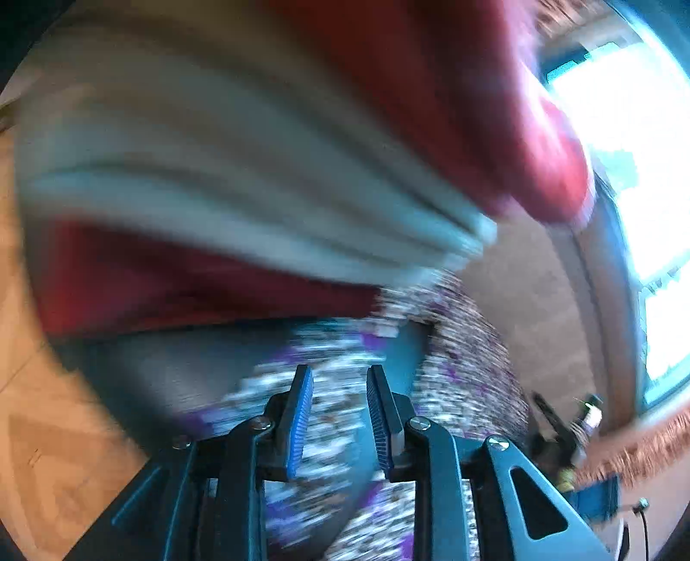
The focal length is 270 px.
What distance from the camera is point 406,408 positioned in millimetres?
93

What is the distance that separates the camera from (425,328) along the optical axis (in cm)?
35.0

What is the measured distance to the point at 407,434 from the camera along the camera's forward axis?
0.078 meters

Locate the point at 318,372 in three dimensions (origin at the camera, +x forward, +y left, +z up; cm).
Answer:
(20.4, 1.8, -6.2)

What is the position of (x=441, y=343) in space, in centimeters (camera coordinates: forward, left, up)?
(36.4, -14.6, -7.2)

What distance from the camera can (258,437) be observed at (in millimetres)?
71

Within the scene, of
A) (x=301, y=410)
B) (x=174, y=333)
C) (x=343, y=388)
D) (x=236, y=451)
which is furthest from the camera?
(x=343, y=388)

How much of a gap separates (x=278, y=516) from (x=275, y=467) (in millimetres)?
115

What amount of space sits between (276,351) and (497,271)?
536 millimetres

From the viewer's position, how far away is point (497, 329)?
593 millimetres

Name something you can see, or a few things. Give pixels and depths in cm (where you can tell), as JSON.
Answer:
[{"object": "table", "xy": [173, 367], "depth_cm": 13.1}, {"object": "bright window", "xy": [638, 173]}]

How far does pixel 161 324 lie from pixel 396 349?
0.764ft

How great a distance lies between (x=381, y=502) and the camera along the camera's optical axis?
0.176 metres

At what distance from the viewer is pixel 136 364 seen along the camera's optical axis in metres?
0.116

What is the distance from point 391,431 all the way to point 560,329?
710mm

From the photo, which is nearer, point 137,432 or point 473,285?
point 137,432

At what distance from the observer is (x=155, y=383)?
0.119 meters

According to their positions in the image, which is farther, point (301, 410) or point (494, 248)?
point (494, 248)
